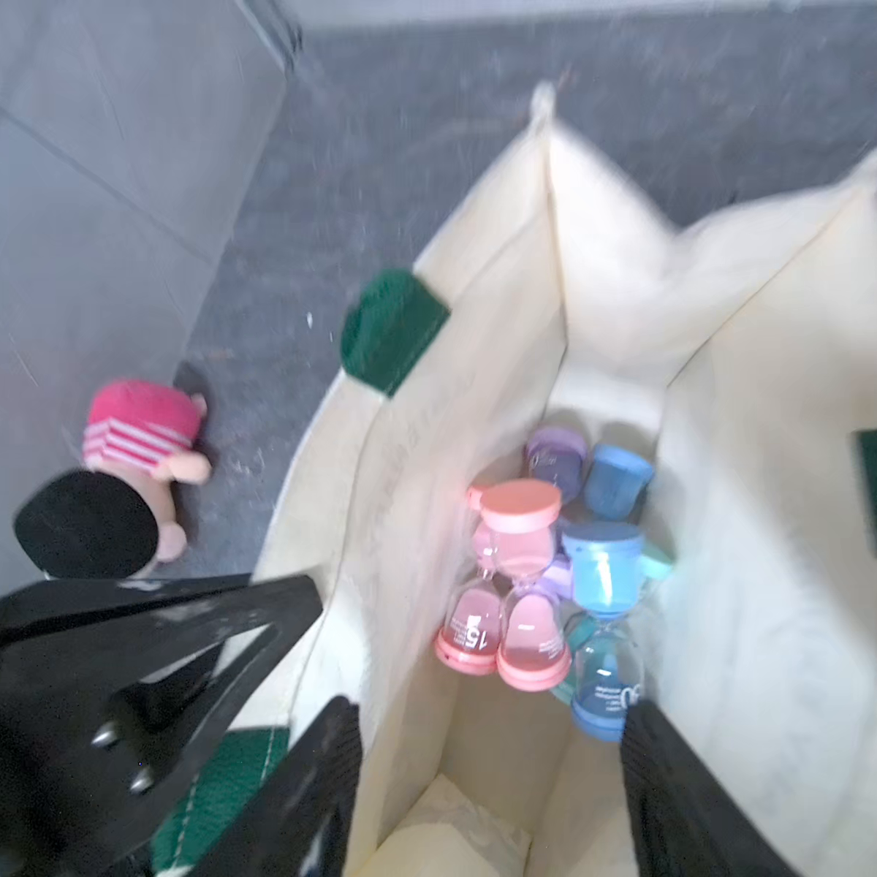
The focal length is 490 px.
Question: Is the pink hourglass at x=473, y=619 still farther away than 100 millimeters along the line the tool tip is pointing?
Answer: yes

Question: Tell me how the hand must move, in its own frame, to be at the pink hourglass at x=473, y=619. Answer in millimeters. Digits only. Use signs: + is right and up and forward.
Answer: -17, -123, 146

